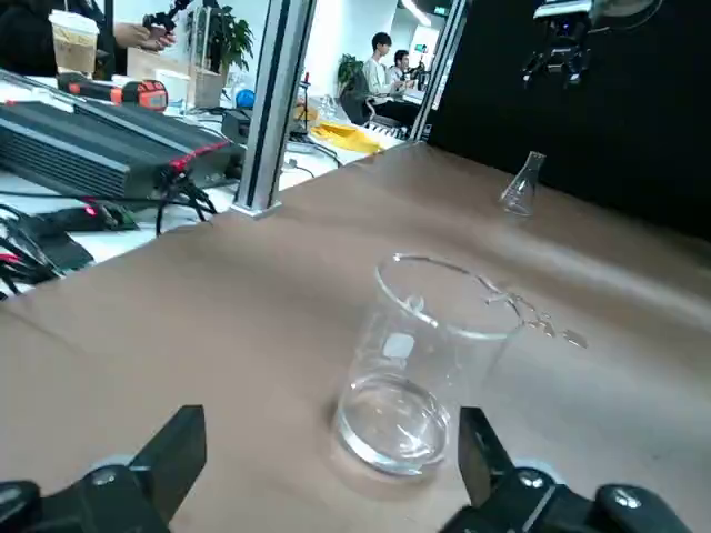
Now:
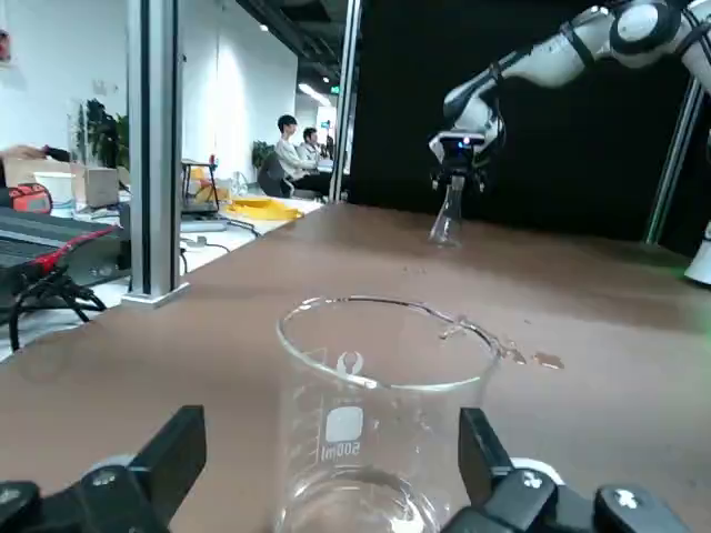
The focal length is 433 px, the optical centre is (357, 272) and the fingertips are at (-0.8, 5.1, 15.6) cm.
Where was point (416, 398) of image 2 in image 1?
[457, 339]
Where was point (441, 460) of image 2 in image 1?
[464, 387]
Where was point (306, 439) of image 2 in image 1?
[371, 349]
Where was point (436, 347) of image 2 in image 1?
[480, 307]
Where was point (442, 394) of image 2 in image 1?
[476, 342]
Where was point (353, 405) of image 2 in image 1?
[408, 334]
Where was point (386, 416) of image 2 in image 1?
[436, 350]
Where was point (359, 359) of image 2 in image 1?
[421, 302]
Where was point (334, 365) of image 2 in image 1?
[405, 303]
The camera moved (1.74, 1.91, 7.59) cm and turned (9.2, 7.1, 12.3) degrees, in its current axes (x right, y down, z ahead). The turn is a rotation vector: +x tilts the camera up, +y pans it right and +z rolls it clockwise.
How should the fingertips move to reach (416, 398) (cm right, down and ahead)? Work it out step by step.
Match in image 1: (457, 339)
Lens distortion: small, but there's too little parallax to triangulate reliably
Depth by eye ≈ 17.2 cm
Right of the camera = (x − centre x) × depth ÷ focal length = (416 − 357) × 17.2 ÷ 433 = 2.3 cm
Down from the camera = (y − centre y) × depth ÷ focal length = (398 − 272) × 17.2 ÷ 433 = 5.0 cm
Offset = (right, down, depth) − fingertips = (2.3, 5.0, 17.2) − (-0.8, 5.1, 15.6) = (3.1, -0.1, 1.6) cm
Between the fingers? no
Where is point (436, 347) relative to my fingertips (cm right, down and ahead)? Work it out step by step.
Match in image 1: (480, 307)
Lens distortion: small
With the camera's turn undone = (480, 307) rotated by (-9.2, -7.1, -12.3) degrees = (438, 355)
Shift in y = 355 − 347 = 8 px, too small to triangulate
Depth by eye ≈ 24.1 cm
Right of the camera = (x − centre x) × depth ÷ focal length = (436 − 357) × 24.1 ÷ 433 = 4.4 cm
Down from the camera = (y − centre y) × depth ÷ focal length = (347 − 272) × 24.1 ÷ 433 = 4.2 cm
Offset = (right, down, depth) − fingertips = (4.4, 4.2, 24.1) − (-0.8, 5.1, 15.6) = (5.2, -0.9, 8.5) cm
Between the fingers? no
